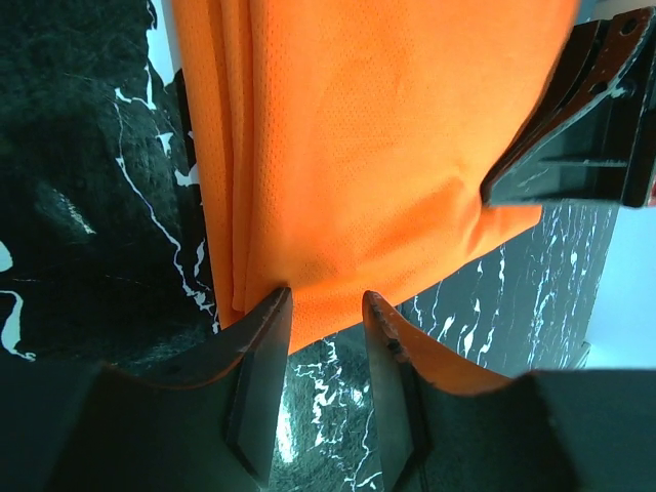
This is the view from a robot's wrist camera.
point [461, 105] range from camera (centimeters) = 18
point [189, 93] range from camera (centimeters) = 11
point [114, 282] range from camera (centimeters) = 11
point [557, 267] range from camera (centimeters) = 42
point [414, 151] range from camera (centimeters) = 17
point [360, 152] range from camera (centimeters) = 15
